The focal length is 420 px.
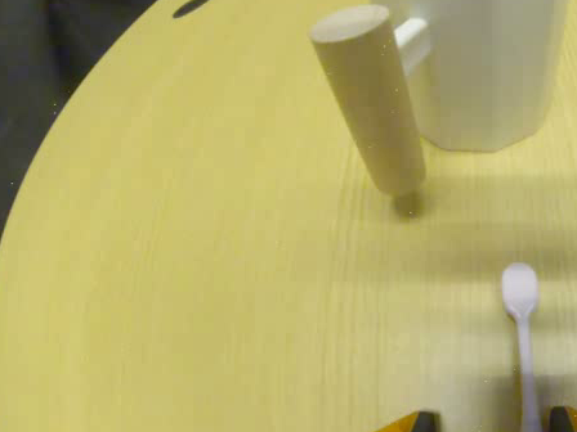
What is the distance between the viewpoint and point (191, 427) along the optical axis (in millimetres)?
195

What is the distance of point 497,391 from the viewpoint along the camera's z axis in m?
0.136

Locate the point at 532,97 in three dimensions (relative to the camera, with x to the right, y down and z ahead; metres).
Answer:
(0.108, -0.068, 0.162)

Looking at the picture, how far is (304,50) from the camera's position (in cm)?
30.9

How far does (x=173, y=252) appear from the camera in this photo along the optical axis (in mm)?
256

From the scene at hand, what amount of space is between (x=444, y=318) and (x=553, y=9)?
0.515 feet

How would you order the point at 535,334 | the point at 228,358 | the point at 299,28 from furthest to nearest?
the point at 299,28, the point at 228,358, the point at 535,334

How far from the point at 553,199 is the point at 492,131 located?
0.162ft

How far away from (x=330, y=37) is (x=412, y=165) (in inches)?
2.72

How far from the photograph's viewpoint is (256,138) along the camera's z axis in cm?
27.2

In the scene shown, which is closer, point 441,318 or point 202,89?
point 441,318

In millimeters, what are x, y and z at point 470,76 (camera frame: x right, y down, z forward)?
(71, -69, 153)

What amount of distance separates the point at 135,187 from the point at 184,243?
95mm

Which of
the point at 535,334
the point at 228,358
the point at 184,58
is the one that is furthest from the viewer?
the point at 184,58

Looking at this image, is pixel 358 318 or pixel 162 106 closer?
pixel 358 318

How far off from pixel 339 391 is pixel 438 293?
0.222ft

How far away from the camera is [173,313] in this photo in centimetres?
23.3

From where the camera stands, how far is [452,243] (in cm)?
17.7

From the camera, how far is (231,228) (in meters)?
0.242

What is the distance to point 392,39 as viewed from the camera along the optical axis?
116mm

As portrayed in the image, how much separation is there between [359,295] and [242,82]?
22.1cm

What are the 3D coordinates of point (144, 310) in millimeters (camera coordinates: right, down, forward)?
(-96, 61, 246)
